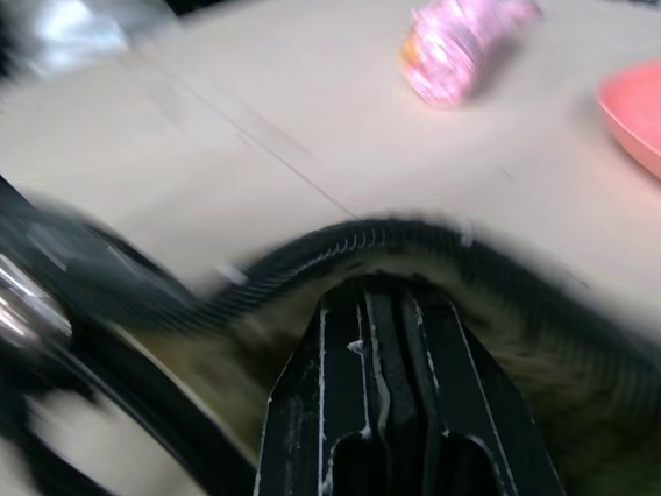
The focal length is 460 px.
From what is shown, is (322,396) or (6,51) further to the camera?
(6,51)

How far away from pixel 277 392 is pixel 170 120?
362 mm

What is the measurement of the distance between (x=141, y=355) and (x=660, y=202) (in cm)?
27.4

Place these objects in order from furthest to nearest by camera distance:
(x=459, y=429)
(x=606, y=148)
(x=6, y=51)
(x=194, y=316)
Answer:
(x=6, y=51) → (x=606, y=148) → (x=194, y=316) → (x=459, y=429)

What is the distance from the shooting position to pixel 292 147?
0.33 meters

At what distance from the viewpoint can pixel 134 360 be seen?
0.276ft

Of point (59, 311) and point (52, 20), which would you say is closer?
point (59, 311)

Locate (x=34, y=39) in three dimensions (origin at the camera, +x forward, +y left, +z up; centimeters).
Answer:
(76.2, 49.8, 35.2)

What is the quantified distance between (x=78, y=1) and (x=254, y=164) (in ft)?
2.27

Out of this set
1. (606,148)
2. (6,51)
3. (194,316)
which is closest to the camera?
(194,316)

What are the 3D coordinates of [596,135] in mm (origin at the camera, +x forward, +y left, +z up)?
(295, -172, 73)

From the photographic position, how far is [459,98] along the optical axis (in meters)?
0.32

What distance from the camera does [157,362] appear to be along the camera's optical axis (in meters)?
0.08

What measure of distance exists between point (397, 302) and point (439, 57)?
0.28m

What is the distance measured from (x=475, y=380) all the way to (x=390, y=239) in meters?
0.03

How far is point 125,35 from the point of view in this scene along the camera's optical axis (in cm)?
80.7

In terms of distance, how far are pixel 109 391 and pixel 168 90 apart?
39.5 cm

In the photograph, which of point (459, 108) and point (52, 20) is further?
point (52, 20)

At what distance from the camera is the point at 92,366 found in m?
0.08

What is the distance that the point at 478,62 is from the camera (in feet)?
1.02

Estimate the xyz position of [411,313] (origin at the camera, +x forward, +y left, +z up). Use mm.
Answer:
(73, -13, -10)

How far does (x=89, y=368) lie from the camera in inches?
3.32

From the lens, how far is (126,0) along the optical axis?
80.5 cm
